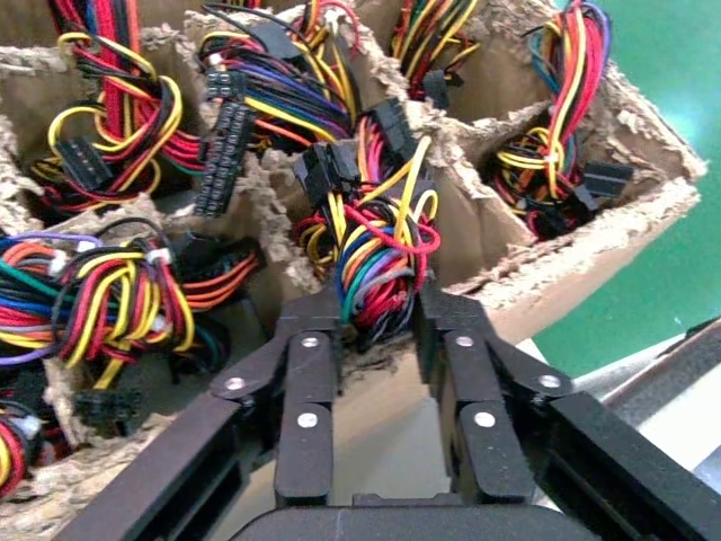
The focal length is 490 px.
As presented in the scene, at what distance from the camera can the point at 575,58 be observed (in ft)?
0.854

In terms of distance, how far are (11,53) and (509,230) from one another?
8.94 inches

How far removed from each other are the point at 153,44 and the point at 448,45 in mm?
191

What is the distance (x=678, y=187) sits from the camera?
0.248m

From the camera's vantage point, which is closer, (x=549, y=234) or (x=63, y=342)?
(x=63, y=342)

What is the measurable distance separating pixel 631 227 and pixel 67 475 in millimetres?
247

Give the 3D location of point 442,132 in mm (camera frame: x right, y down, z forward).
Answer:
(41, -70, 251)

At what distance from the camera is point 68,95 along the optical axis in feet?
0.705

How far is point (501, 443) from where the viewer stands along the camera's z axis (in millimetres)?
87

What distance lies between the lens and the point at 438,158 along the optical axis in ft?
0.814

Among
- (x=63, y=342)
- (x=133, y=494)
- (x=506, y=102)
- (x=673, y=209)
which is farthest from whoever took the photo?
(x=506, y=102)

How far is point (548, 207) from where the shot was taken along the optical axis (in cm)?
27.4

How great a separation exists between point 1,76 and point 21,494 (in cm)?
16.2

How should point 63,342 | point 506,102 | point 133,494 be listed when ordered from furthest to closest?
point 506,102, point 63,342, point 133,494

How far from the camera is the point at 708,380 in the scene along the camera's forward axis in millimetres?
273

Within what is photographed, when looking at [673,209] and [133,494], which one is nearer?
[133,494]

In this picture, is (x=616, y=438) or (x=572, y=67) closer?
(x=616, y=438)

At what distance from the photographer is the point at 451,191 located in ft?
0.810

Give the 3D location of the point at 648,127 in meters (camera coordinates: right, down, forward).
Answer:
(0.155, -0.077, 0.269)

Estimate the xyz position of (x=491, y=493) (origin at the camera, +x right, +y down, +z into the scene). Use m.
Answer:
(0.020, 0.035, 0.077)

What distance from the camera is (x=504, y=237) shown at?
239 millimetres

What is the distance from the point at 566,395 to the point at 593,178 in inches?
7.97
